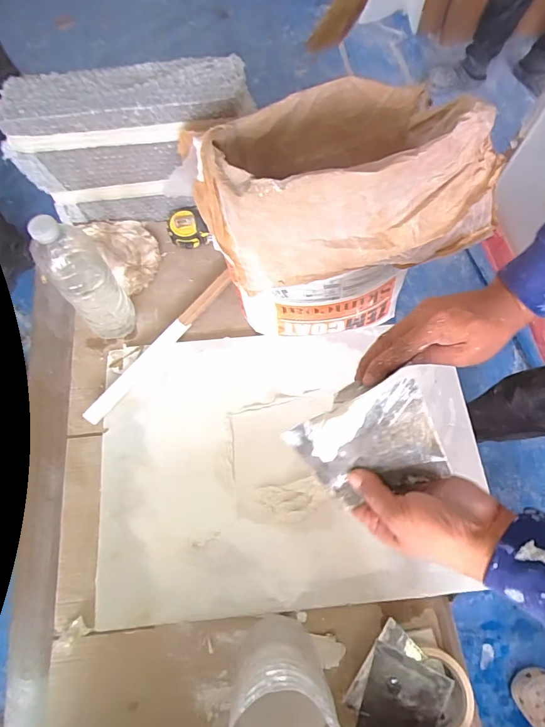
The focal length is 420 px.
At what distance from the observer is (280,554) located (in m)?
0.578

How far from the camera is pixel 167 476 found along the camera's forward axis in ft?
2.055

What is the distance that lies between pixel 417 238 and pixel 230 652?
565 millimetres

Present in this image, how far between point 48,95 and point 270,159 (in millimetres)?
308

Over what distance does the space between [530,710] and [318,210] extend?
1179mm

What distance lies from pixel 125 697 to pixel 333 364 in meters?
0.534

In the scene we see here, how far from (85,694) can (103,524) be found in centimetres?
20.0

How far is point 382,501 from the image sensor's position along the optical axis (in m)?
0.360

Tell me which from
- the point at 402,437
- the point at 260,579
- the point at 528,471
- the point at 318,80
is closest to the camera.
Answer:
the point at 402,437

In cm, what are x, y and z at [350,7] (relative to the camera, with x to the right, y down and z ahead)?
(23.9, -109.7, 128.5)

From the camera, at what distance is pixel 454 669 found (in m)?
0.516

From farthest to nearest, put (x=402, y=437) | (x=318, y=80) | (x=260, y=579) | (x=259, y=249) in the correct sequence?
1. (x=318, y=80)
2. (x=260, y=579)
3. (x=259, y=249)
4. (x=402, y=437)

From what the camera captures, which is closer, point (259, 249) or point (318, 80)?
point (259, 249)

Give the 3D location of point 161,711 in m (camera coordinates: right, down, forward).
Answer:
(-0.139, 0.435, 0.522)

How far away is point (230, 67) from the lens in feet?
1.905

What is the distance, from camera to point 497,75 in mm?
1655

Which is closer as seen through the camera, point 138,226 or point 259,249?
point 259,249

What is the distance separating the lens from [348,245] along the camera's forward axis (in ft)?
1.496

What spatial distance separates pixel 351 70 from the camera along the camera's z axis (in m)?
1.849

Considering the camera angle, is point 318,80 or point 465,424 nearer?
point 465,424

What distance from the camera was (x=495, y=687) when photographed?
37.66 inches

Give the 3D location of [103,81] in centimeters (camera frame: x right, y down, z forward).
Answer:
(-23.1, -38.5, 57.0)

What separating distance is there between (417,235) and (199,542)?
486mm
